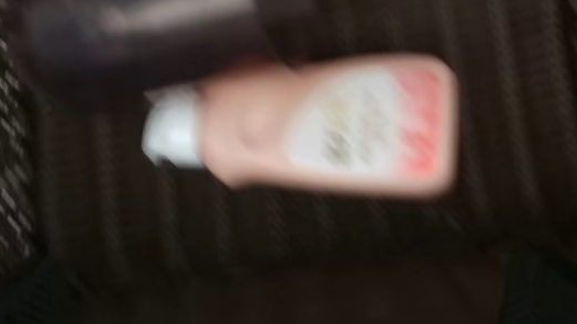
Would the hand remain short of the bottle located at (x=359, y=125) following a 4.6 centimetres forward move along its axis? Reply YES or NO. YES
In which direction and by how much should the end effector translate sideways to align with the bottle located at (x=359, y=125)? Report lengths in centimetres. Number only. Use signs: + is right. 2.9
